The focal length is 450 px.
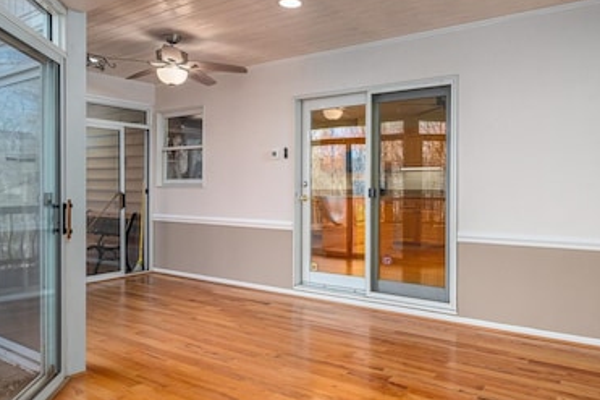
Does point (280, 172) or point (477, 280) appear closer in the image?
point (477, 280)

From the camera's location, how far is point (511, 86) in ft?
11.7

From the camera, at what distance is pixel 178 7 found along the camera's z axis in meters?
3.74

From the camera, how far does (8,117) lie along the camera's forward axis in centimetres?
258

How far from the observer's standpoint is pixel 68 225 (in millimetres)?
2989

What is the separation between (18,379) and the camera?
8.91ft

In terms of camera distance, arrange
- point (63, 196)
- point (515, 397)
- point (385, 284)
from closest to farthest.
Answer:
point (515, 397)
point (63, 196)
point (385, 284)

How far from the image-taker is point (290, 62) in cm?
509

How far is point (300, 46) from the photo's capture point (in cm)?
464

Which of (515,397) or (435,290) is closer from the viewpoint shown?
(515,397)

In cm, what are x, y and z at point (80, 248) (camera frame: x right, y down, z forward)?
(-139, 31, 313)

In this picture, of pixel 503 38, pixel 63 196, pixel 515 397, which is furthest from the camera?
pixel 503 38

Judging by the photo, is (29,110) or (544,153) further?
(544,153)

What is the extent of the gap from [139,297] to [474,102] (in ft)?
13.4

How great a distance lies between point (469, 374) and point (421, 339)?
2.35 ft

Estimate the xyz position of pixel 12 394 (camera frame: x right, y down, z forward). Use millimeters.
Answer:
(-1471, 1009, 2581)

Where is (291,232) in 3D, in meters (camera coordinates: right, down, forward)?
(-0.05, 0.36, 5.13)

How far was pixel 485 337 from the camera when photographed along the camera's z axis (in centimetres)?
351

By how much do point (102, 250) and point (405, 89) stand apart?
4.54 metres

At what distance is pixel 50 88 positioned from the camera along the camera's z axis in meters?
2.90

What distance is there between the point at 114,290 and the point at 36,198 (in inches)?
120

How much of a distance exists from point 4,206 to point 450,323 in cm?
335

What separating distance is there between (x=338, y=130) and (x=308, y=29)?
3.78 ft
